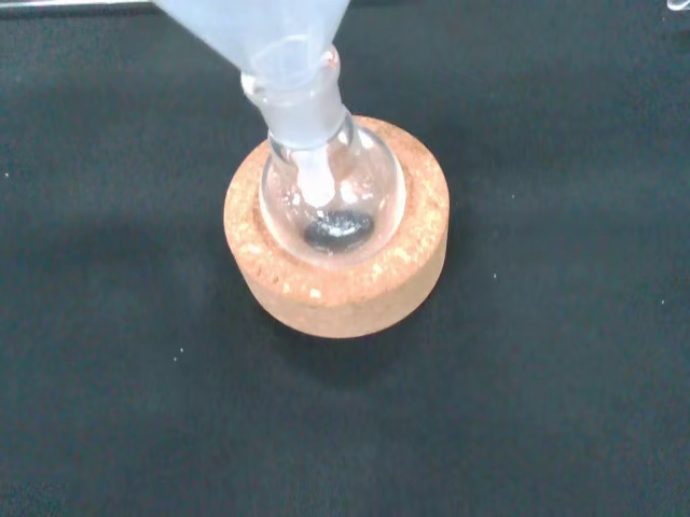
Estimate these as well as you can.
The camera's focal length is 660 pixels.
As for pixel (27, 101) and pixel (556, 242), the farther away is pixel (27, 101).
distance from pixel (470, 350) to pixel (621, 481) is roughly 6.2cm
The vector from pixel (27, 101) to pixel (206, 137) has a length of 9.3cm.
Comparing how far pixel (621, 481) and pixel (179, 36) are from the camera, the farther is pixel (179, 36).
